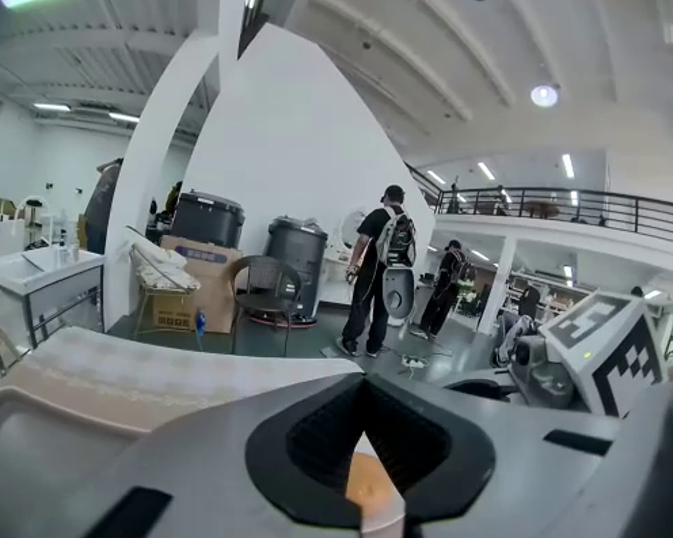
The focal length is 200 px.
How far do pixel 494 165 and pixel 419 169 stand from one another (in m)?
2.68

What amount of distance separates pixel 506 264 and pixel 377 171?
339.5cm

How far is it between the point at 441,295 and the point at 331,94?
3119 mm

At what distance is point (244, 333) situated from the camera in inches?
62.81

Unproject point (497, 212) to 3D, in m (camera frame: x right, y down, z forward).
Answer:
(4.143, -1.519, 4.321)

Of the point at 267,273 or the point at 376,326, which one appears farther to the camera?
the point at 376,326

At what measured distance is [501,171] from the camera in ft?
17.84

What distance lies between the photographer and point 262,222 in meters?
2.32

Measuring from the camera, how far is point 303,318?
2.02 meters

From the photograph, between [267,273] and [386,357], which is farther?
[386,357]

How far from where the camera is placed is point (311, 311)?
80.68 inches

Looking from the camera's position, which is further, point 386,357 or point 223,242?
point 386,357

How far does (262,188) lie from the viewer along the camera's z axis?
2239 millimetres

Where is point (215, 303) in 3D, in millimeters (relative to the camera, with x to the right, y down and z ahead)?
(-921, 254, 1440)

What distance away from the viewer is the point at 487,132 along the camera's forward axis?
434.7 cm

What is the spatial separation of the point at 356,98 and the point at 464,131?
190.15 inches

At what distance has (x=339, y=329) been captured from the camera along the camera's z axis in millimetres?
2248
